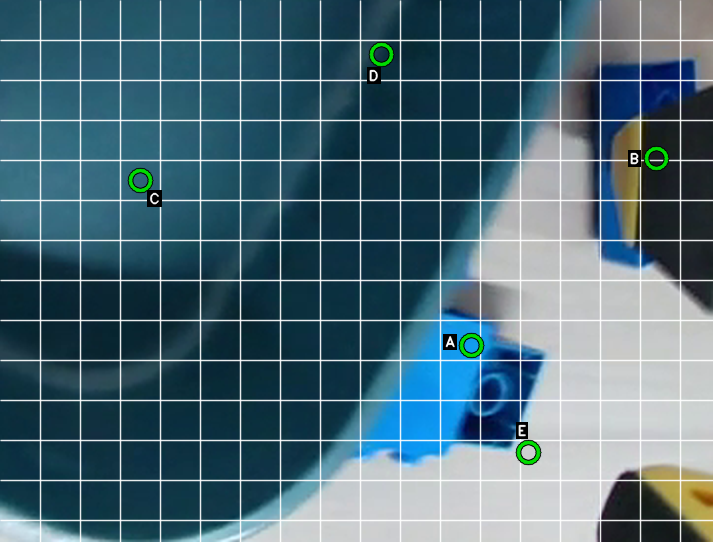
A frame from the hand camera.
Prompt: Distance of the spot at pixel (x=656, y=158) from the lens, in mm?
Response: 209 mm

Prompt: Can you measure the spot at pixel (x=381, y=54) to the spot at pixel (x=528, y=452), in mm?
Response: 150 mm

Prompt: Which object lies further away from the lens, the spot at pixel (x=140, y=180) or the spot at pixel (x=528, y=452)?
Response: The spot at pixel (x=528, y=452)

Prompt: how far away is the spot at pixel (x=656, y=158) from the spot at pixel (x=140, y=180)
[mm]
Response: 133 mm

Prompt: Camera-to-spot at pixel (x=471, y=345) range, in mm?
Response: 219 mm

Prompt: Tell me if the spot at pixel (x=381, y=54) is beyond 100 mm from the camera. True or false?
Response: True

